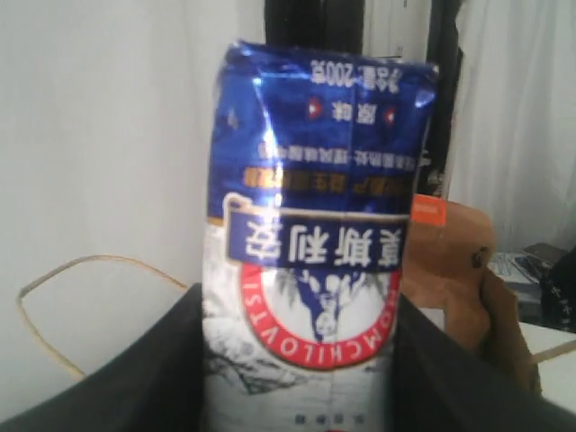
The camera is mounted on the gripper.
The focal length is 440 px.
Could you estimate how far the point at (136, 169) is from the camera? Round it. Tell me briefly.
About 22 inches from the camera.

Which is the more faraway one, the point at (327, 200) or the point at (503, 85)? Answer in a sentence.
The more distant is the point at (503, 85).

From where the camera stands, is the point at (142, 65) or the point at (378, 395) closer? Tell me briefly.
The point at (378, 395), by the look of it.

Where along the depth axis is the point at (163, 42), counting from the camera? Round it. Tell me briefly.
22 inches.

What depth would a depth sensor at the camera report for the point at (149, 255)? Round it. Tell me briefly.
24 inches or so.

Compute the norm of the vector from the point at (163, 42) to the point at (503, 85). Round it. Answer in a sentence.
The distance is about 40 inches.

